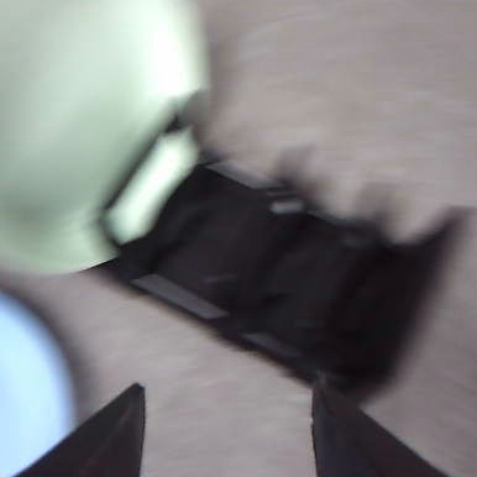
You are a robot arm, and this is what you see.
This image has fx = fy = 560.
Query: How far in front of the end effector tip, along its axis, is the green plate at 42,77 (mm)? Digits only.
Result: 244
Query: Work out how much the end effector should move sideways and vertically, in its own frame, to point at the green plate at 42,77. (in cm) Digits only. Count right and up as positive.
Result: [-10.9, 5.8]
